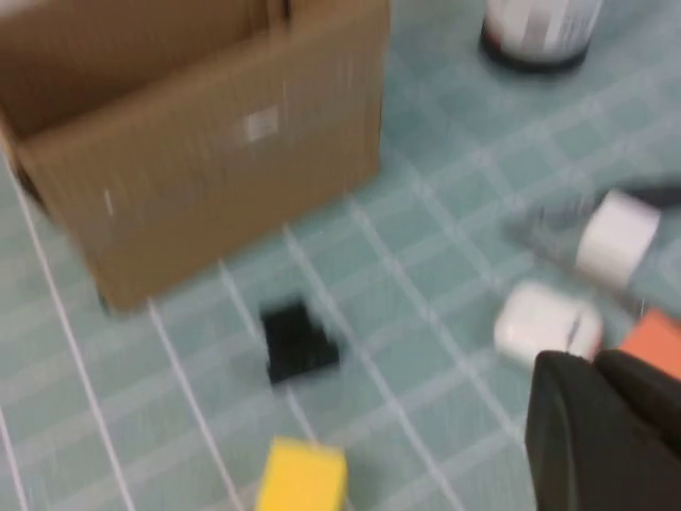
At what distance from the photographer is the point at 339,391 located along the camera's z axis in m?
0.38

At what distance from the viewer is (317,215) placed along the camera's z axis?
1.471 ft

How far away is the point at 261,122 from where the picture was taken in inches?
13.87

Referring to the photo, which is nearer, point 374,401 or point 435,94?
point 374,401

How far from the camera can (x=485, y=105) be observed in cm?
50.6

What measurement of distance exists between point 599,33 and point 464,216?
249 millimetres

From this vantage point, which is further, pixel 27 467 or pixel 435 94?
pixel 435 94

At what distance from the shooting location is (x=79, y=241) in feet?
1.12

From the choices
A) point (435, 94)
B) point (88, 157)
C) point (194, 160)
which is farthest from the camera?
point (435, 94)

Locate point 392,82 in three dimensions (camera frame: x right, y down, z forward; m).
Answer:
(0.045, -0.152, 0.525)

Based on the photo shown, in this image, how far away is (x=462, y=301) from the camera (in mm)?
405

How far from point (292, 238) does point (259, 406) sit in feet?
0.40

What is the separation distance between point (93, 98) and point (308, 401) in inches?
9.26

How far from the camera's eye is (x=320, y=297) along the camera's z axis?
41.2cm

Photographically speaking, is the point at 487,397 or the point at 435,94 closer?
the point at 487,397

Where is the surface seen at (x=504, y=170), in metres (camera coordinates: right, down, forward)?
(0.121, -0.072, 0.466)

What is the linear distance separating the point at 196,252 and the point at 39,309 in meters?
0.11

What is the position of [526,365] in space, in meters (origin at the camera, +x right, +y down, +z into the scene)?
(0.108, 0.055, 0.372)

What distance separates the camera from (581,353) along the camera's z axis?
359mm

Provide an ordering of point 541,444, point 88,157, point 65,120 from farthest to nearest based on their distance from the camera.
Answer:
1. point 65,120
2. point 88,157
3. point 541,444

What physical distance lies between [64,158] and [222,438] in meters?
0.17

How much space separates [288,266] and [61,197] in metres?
0.16

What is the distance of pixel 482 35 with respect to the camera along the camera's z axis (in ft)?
1.76
